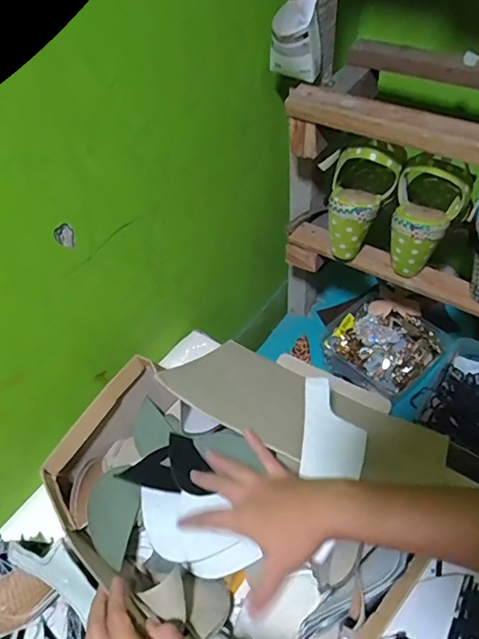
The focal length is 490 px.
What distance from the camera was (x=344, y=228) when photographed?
601mm

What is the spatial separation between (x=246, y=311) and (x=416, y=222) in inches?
15.20

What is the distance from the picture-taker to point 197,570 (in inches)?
18.80

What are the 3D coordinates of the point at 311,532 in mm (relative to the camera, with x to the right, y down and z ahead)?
(59, 174, 404)

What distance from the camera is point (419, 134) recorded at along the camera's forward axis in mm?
489

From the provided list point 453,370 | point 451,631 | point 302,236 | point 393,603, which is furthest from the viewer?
point 453,370

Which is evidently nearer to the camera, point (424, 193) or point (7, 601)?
point (7, 601)

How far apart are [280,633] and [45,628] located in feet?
0.735

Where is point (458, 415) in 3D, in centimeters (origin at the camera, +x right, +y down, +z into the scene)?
(31.2, 13.7, 69.3)

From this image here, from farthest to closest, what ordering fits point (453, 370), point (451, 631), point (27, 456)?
point (453, 370) > point (27, 456) > point (451, 631)

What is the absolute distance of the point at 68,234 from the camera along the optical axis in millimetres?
460

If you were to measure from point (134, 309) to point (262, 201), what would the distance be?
278 millimetres

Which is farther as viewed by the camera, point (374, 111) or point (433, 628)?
point (374, 111)

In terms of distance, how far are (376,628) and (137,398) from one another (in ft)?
1.112

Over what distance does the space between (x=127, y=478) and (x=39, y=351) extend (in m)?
0.162

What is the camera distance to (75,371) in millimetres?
558

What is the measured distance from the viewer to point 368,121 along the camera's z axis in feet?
1.670

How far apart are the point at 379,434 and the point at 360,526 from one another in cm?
23.4

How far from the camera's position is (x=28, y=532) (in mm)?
554

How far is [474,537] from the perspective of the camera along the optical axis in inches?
14.00

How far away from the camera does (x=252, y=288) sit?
85.1 cm

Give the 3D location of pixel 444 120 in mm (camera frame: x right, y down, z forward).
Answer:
(210, -204, 490)

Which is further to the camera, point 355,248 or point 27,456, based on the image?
point 355,248
